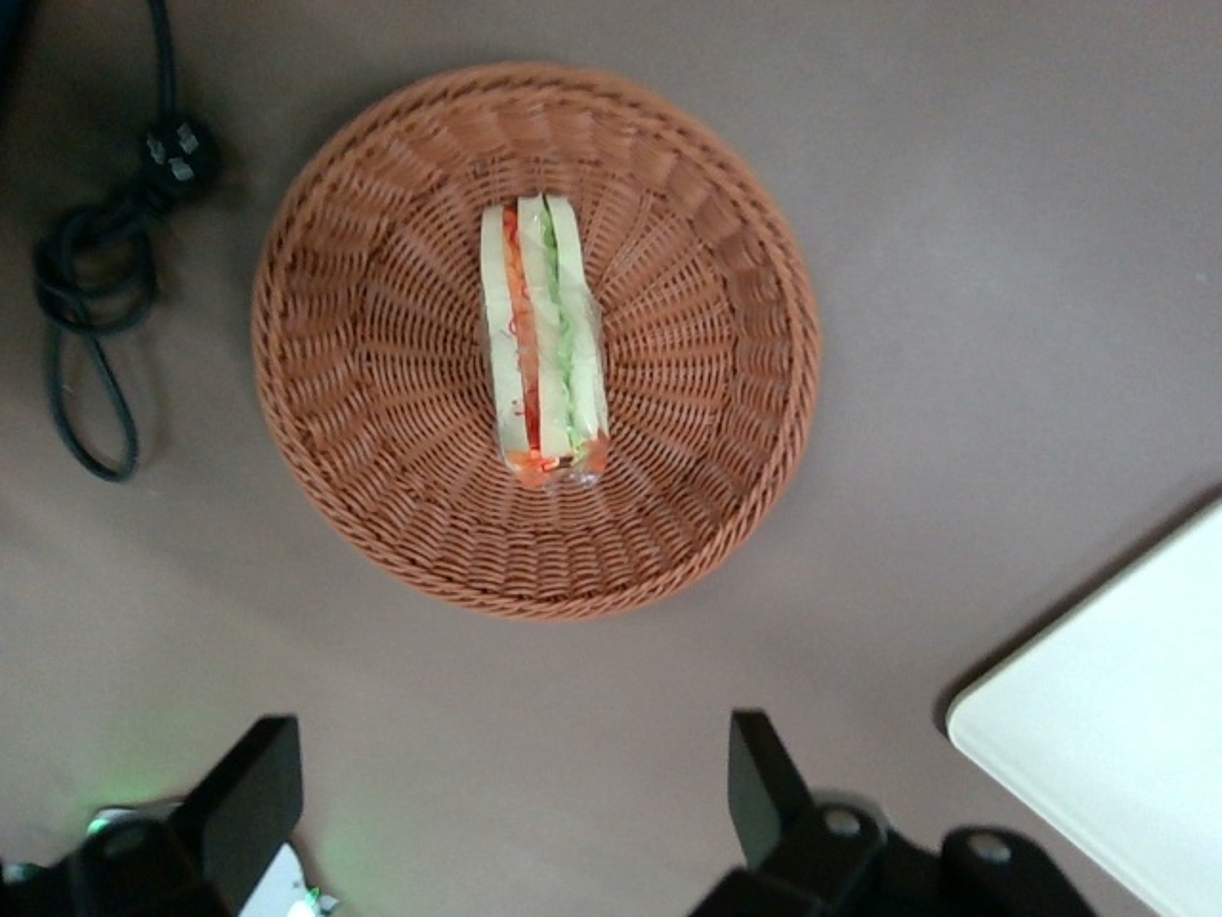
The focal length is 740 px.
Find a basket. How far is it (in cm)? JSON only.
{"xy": [365, 480], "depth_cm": 42.0}
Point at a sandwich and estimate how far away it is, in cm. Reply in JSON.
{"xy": [543, 344], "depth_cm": 36.5}
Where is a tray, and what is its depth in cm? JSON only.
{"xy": [1125, 746], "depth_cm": 53.2}
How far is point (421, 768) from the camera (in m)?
0.544
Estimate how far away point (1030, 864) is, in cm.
9.9
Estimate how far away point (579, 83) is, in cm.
34.4
